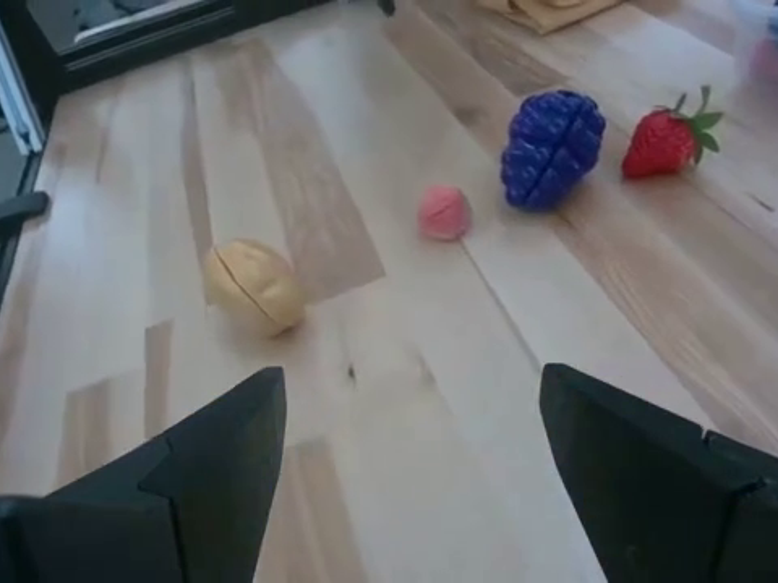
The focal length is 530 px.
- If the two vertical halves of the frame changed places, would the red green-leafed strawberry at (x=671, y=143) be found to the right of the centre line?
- no
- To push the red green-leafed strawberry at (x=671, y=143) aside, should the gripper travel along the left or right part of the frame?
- right
